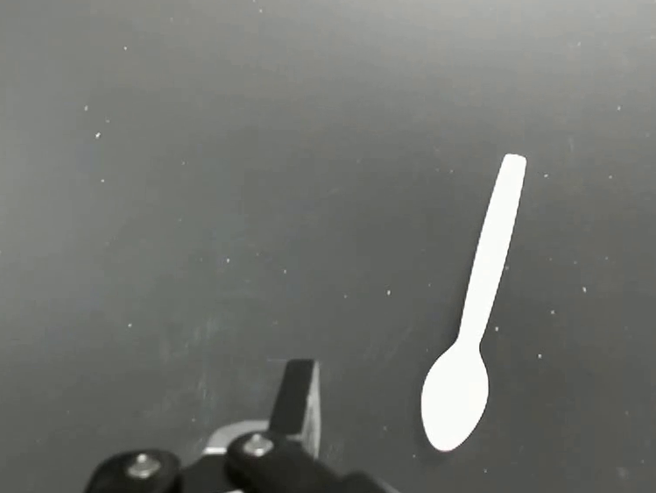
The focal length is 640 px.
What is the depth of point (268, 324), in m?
0.33
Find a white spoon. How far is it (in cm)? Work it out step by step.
Pixel: (476, 310)
Edges: (438, 450), (522, 156)
Span in pixels = sqrt((522 - 438)**2 + (450 - 156)**2) = 306 px
Actual span ~ 15.3 cm
Distance = focal length * actual span / span in pixels = 640 * 15.3 / 306 = 32.0 cm
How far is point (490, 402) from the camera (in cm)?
33.0
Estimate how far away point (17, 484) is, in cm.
37.2
